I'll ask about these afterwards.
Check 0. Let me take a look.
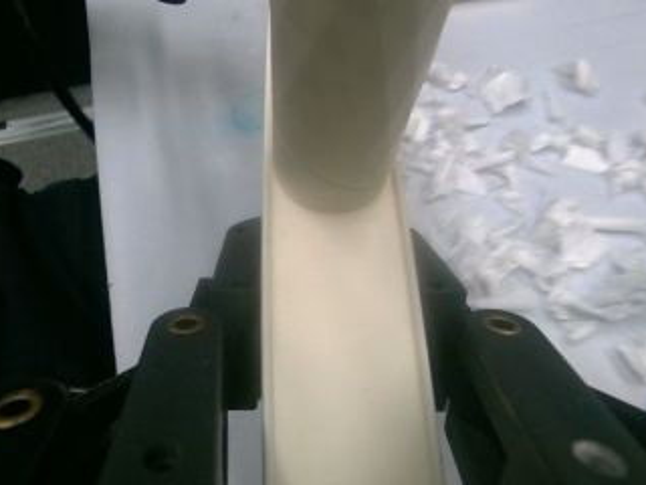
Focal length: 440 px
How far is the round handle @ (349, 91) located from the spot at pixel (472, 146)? The round handle @ (349, 91) and the spot at pixel (472, 146) sit about 195 millimeters from each other.
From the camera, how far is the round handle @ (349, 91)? Seen from the camera, the round handle @ (349, 91) lies at a depth of 73 millimeters.
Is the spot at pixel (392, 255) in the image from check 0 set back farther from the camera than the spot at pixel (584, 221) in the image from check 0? No
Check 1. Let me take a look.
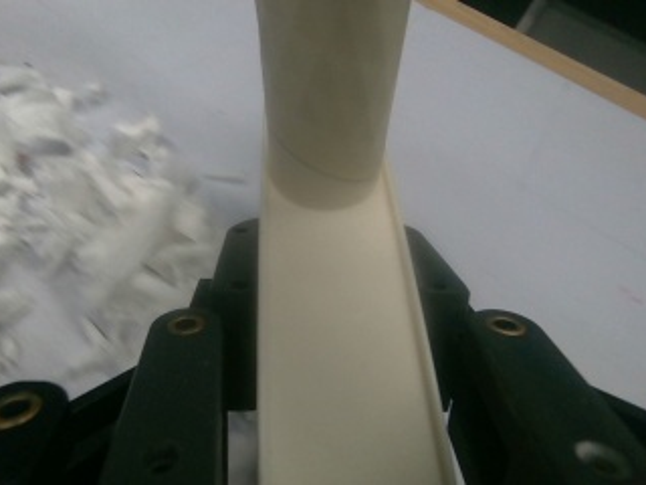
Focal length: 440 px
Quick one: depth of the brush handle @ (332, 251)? The distance from the camera to the brush handle @ (332, 251) is 87 millimeters.
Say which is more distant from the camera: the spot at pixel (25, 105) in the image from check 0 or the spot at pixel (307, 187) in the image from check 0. Between the spot at pixel (307, 187) in the image from check 0 and the spot at pixel (25, 105) in the image from check 0, the one that lies farther from the camera is the spot at pixel (25, 105) in the image from check 0.
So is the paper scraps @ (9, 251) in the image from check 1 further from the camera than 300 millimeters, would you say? No
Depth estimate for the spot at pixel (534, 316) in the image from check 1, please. From the lens, the spot at pixel (534, 316) in the image from check 1 is about 192 millimeters away.
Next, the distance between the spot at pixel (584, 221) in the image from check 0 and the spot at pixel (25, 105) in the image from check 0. The distance of the spot at pixel (584, 221) in the image from check 0 from the spot at pixel (25, 105) in the image from check 0 is about 1539 millimeters.
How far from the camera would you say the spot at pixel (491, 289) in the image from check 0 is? The range from the camera to the spot at pixel (491, 289) in the image from check 0 is 199 millimeters.
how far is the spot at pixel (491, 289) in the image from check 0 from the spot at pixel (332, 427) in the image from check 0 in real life Measured in 3D, the distance from the spot at pixel (332, 427) in the image from check 0 to the spot at pixel (491, 289) in the image from check 0 is 149 millimeters.
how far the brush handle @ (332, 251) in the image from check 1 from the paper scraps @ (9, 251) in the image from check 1 The vector from the brush handle @ (332, 251) in the image from check 1 to the paper scraps @ (9, 251) in the image from check 1 has a length of 119 millimeters.
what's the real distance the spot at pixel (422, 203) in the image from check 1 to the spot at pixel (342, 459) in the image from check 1 A string stretched from the spot at pixel (422, 203) in the image from check 1 to the spot at pixel (342, 459) in the image from check 1 would measure 166 millimeters.
